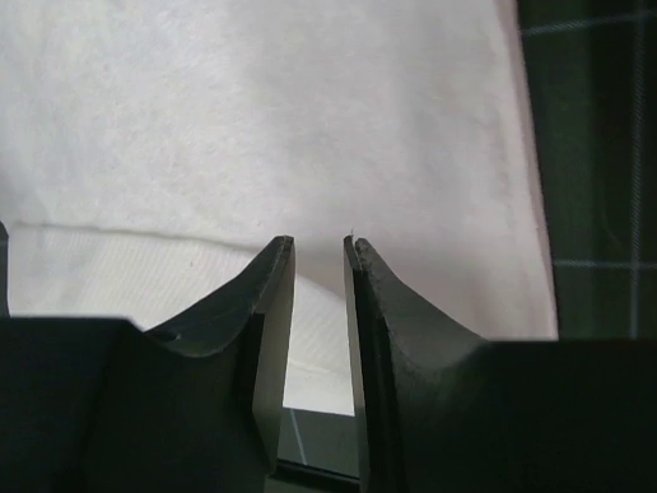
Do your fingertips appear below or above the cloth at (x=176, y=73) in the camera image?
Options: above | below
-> below
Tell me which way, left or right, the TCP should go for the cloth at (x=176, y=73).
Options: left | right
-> left
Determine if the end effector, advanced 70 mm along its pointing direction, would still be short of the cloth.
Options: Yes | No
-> Yes
